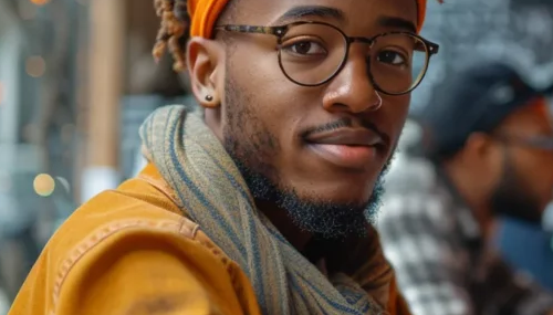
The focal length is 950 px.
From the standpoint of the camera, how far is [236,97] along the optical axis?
124cm

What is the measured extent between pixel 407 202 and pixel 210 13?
4.94 ft

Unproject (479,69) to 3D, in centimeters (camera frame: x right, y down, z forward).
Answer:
(64, -28, 297)

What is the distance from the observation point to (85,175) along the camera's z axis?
462 centimetres

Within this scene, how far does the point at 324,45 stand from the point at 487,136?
1.80 m

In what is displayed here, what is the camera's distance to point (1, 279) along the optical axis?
378cm

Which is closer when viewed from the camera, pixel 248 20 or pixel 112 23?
pixel 248 20

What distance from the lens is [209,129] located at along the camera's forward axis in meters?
1.20

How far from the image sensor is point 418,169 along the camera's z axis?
2779 millimetres

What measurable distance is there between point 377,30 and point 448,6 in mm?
4817

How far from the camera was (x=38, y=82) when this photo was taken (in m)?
4.64

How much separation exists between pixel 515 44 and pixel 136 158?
110 inches

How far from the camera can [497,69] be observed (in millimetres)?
2973

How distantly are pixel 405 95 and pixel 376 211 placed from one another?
0.62 feet

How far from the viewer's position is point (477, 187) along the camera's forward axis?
9.36 feet

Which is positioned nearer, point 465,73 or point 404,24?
point 404,24

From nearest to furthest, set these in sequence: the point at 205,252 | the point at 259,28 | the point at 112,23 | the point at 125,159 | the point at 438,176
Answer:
the point at 205,252, the point at 259,28, the point at 438,176, the point at 125,159, the point at 112,23

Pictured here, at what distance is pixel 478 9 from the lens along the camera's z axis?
5.85 m

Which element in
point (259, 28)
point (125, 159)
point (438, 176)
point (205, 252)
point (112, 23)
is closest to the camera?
point (205, 252)

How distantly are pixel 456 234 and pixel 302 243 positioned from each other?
1.46 metres

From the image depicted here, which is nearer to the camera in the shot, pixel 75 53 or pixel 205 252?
pixel 205 252

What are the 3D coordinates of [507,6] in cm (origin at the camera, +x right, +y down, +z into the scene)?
(143, -95, 582)

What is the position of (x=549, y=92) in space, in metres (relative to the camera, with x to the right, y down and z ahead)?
(0.87, -0.21, 2.99)
